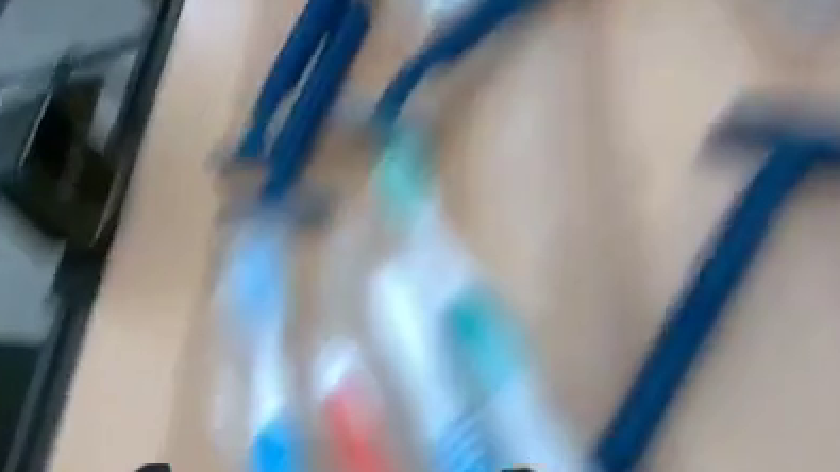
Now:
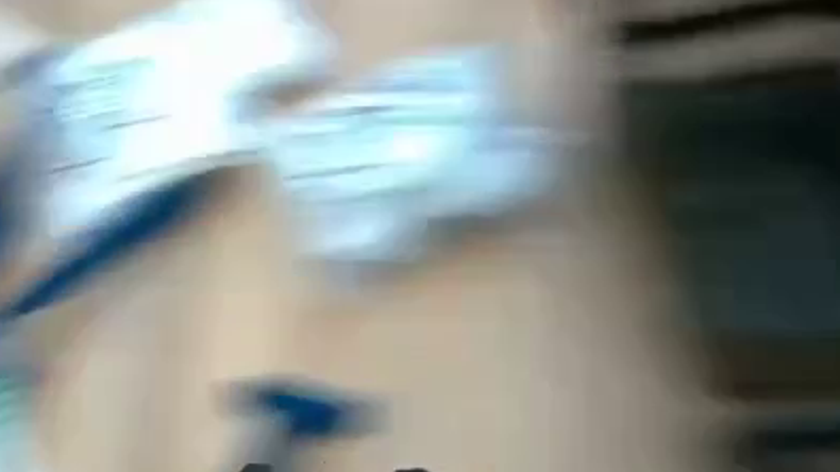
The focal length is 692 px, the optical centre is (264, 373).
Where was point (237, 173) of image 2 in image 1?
out of view
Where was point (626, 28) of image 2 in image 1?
out of view
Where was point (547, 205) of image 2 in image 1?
out of view
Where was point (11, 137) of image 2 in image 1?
out of view
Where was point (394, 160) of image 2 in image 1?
out of view
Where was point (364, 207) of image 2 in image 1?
out of view
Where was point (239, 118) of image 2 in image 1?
out of view
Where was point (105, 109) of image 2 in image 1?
out of view
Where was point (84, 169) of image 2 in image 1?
out of view
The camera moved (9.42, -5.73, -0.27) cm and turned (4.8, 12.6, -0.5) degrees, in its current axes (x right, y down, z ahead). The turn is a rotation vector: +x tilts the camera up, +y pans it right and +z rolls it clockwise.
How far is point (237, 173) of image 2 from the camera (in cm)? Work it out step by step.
Match in image 1: out of view, so can't triangulate
Depth ≈ 28.4 cm
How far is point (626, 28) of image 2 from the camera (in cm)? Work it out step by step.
Match in image 1: out of view, so can't triangulate
Depth ≈ 23.6 cm
